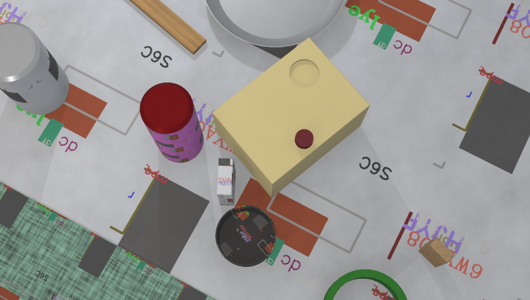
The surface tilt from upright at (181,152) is 0°.
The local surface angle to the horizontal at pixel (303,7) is 0°.
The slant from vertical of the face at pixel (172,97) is 90°.
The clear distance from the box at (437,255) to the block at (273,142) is 14.9cm.
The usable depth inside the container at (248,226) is 2.4cm.
